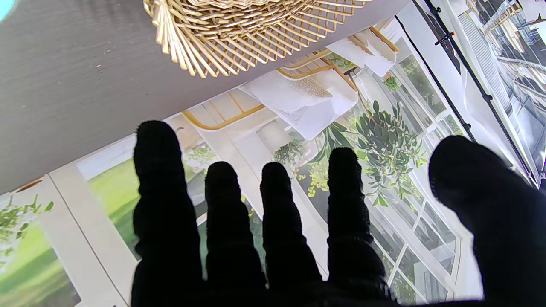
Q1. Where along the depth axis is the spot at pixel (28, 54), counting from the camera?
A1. ~18.9 cm

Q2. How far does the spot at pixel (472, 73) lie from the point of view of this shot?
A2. ~151.9 cm

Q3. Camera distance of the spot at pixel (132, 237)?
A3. ~41.0 cm

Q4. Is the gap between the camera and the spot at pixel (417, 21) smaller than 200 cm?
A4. yes

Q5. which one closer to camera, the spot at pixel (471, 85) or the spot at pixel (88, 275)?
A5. the spot at pixel (88, 275)

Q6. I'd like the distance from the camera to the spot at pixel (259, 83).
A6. ~60.9 cm

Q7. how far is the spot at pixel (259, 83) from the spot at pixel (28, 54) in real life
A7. ~46.0 cm

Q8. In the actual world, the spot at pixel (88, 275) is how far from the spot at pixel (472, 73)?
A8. ~208.6 cm

